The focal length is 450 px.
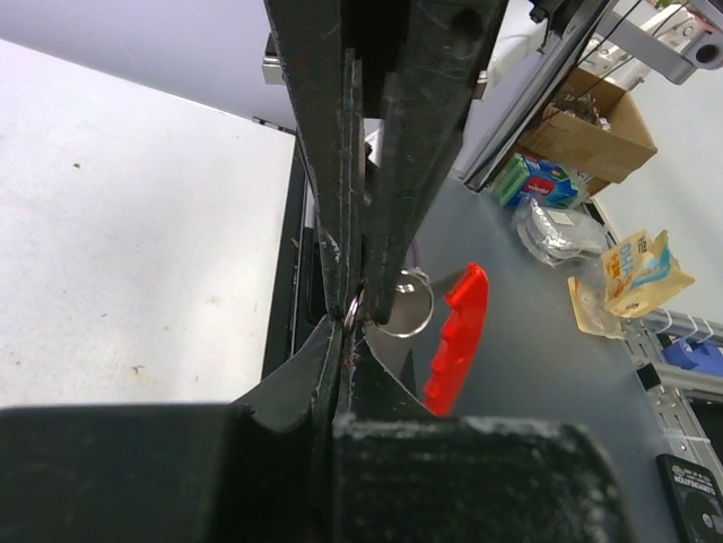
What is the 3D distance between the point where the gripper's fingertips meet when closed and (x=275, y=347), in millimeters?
313

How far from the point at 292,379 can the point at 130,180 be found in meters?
0.50

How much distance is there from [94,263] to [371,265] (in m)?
0.40

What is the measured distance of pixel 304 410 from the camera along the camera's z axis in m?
0.07

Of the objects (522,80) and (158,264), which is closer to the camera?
(158,264)

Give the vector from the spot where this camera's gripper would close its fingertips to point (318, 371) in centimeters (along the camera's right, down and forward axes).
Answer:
(-0.4, 0.3, -5.4)

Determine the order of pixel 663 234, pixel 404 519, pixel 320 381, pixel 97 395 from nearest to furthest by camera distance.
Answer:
1. pixel 404 519
2. pixel 320 381
3. pixel 97 395
4. pixel 663 234

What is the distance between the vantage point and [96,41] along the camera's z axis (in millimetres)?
619

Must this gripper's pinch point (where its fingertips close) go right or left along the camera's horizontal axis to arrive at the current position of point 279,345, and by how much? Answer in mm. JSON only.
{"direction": "left", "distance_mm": 76}

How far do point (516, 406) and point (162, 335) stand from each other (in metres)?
0.39

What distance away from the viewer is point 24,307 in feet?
1.23

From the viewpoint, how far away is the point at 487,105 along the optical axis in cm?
71.3

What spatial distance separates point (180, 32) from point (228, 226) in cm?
31.7

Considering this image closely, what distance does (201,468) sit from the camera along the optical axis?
0.03 metres

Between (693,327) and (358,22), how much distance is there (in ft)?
2.81

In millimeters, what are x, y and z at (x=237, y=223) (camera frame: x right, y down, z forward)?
(-144, -63, 528)

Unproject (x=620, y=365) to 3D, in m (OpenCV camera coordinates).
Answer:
(0.381, 0.130, 0.641)

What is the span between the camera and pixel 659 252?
1.878ft

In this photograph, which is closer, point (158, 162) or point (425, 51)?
point (425, 51)

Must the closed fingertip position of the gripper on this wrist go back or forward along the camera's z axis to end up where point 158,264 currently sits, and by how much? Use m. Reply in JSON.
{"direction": "forward", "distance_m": 0.302}

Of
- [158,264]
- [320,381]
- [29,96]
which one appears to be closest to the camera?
[320,381]

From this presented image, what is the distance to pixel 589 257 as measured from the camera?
716 mm

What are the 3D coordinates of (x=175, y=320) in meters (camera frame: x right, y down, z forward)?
(-0.174, 0.042, 0.421)

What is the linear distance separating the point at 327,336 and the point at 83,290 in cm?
37.3

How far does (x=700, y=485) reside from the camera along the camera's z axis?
53.0 cm

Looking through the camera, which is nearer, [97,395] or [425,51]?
[425,51]

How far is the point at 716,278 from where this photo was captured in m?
2.05
